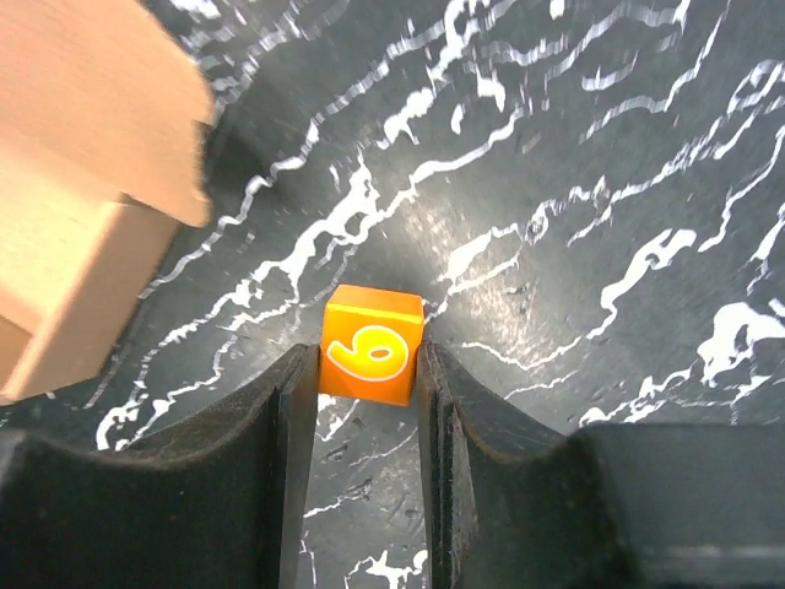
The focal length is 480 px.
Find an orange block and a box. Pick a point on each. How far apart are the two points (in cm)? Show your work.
Orange block: pixel (372, 334), depth ~ 15.0 cm
Box: pixel (104, 103), depth ~ 14.8 cm
Difference across the image ~ 10.9 cm
Depth difference = 15.0 - 14.8 = 0.2 cm
Total distance = sqrt(difference across the image**2 + depth difference**2) = sqrt(10.9**2 + 0.2**2) = 10.9 cm
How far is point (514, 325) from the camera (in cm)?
22.9
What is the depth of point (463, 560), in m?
0.077
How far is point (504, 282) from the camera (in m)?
0.228
